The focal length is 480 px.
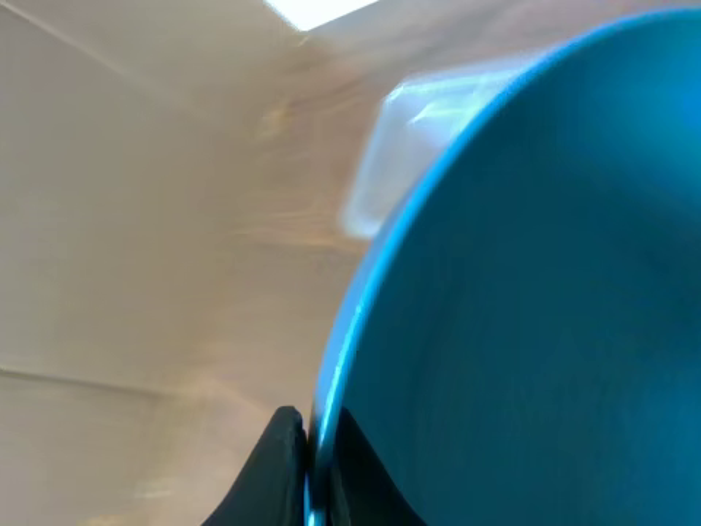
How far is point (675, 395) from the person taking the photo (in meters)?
0.16

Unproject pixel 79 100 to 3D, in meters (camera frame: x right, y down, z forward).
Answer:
(-0.324, -0.195, 0.540)

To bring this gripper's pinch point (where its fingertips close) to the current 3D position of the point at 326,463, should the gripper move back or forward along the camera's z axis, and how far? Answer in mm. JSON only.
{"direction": "back", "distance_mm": 23}

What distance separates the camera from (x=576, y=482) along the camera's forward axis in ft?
0.46

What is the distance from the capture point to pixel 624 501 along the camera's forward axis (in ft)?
0.49

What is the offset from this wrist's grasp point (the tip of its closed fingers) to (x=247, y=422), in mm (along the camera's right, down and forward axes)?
(-106, 144, 424)

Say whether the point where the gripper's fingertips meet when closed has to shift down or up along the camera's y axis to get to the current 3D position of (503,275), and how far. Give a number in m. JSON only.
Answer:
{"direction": "up", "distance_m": 0.031}

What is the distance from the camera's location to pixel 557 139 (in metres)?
0.12

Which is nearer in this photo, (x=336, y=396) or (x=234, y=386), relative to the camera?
(x=336, y=396)

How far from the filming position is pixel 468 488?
0.397 feet

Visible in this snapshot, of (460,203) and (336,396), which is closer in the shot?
(336,396)

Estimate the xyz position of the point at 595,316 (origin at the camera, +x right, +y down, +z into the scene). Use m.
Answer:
(0.071, 0.016, 0.143)

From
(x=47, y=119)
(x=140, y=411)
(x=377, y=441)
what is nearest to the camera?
(x=377, y=441)

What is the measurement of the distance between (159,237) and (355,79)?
1.093 ft

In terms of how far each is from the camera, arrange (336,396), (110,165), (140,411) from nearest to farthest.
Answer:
(336,396) → (110,165) → (140,411)

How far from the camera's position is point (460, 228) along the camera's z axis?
0.12 metres

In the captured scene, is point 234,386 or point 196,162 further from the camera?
point 196,162

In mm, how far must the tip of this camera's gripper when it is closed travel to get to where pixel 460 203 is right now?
62

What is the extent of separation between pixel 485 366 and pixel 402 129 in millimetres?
333

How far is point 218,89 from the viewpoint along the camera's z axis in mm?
667

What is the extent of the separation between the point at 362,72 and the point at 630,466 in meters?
0.55

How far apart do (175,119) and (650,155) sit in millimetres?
607

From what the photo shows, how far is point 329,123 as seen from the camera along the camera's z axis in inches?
24.21

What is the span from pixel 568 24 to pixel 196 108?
46.0 cm

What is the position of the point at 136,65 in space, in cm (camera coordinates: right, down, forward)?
(-27.3, -25.3, 58.2)

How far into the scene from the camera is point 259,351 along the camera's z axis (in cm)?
54.7

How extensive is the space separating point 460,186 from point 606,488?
0.342ft
